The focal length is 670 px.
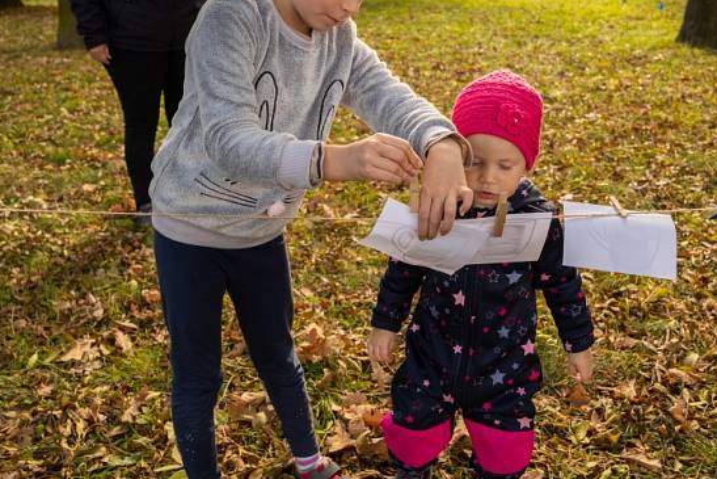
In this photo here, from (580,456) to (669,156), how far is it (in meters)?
4.38

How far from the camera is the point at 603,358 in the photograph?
3.70m

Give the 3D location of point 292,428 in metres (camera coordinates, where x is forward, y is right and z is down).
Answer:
(2.67, -0.26, 0.74)

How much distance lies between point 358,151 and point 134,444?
7.42ft

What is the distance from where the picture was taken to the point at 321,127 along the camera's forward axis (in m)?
2.13

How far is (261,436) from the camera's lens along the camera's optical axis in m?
3.21

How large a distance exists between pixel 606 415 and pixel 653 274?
1.44m

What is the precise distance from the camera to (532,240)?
209 centimetres

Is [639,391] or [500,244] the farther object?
[639,391]

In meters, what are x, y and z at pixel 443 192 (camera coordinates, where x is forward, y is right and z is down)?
(1.72, 0.22, -0.12)

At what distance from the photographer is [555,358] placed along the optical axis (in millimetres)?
3643

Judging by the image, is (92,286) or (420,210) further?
(92,286)

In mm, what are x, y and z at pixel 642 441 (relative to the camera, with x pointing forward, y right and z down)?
(3154, 1314, 928)

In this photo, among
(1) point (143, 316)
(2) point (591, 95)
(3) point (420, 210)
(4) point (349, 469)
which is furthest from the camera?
(2) point (591, 95)

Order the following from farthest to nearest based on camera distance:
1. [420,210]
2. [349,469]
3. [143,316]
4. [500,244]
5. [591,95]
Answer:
[591,95] > [143,316] > [349,469] > [500,244] > [420,210]

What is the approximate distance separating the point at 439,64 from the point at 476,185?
382 inches

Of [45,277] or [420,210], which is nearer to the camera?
[420,210]

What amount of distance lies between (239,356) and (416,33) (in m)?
12.9

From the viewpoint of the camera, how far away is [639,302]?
4171mm

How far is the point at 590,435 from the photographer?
319 centimetres

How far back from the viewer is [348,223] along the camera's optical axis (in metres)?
5.40

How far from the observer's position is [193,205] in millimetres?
2021

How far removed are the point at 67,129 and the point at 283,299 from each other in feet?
21.4
